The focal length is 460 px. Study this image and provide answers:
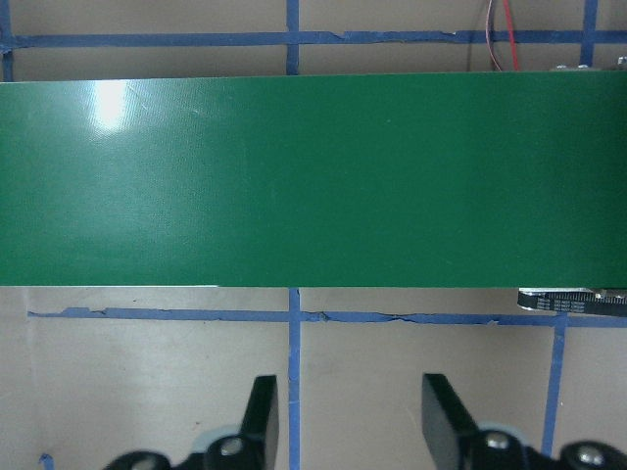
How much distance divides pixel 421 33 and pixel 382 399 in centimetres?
32.4

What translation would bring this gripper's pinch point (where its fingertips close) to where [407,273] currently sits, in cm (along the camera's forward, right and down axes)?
(17.1, 5.5, -3.0)

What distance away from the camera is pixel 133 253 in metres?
0.34

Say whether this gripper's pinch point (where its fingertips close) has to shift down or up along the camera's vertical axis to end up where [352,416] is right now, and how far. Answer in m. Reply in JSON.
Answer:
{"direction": "down", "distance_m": 0.115}

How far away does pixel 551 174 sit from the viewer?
31.6cm

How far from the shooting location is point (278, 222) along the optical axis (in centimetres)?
33.0

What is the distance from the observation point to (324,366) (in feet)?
1.39

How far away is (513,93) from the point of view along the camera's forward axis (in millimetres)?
307

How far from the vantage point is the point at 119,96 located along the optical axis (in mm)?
320

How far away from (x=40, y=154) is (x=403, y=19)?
29.5 cm

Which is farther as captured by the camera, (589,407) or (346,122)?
(589,407)

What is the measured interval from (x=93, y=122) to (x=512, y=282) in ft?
1.05

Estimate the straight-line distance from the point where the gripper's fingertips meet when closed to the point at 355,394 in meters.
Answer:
0.28

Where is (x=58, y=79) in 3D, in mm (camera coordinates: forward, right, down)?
(385, -218, -132)

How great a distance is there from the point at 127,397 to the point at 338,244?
0.27m

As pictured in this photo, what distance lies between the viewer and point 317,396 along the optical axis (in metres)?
0.43

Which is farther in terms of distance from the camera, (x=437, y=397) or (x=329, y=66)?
(x=329, y=66)

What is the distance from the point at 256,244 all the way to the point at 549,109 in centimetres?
22.3

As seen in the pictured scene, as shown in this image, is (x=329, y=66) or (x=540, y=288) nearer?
(x=540, y=288)

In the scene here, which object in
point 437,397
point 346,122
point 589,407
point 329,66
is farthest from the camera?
point 589,407

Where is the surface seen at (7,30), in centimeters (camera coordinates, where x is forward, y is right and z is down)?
(38.0, -25.9, -17.2)

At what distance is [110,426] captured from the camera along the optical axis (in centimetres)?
44.4

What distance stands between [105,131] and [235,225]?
11.4 centimetres

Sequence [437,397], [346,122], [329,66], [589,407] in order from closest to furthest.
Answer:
[437,397] < [346,122] < [329,66] < [589,407]

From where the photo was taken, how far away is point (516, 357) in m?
0.41

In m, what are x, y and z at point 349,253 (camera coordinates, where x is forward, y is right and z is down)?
(0.331, 0.024, 0.013)

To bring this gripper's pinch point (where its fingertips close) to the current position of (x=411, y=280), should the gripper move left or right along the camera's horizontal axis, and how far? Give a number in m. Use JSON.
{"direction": "right", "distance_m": 0.058}
